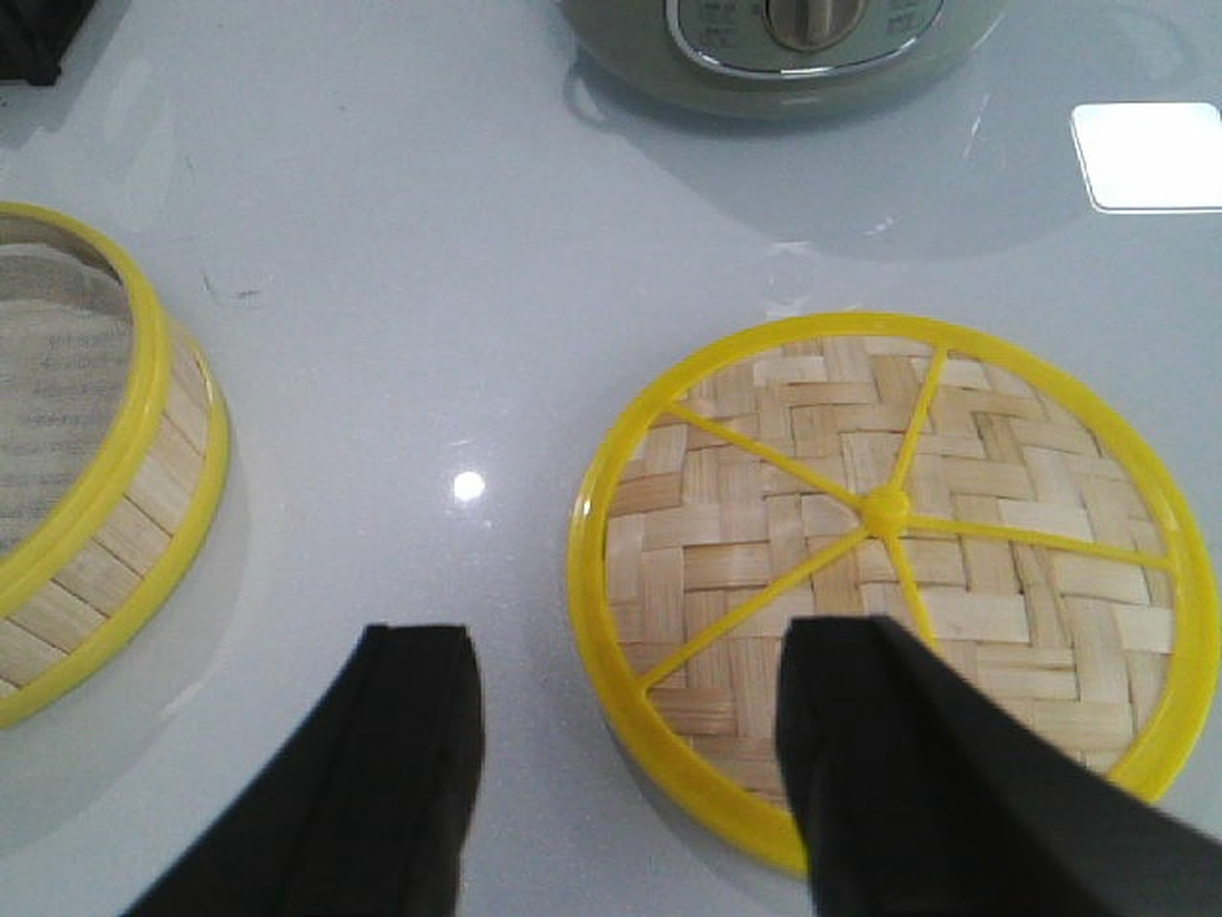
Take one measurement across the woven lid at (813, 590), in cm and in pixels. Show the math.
Real size ≈ 22.0 cm
Edges: (579, 638), (1188, 515)
Size in the image = √((1188 - 579)² + (638 - 515)²) = 621 px
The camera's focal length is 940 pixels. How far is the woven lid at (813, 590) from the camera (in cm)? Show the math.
Distance = focal length · real size / size in the image = 940 · 22.0 / 621 = 33.3 cm
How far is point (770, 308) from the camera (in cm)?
43.3
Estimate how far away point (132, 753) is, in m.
0.343
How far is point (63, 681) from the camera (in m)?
0.347
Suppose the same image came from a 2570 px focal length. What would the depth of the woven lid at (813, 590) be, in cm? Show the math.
Distance = focal length · real size / size in the image = 2570 · 22.0 / 621 = 91.0 cm
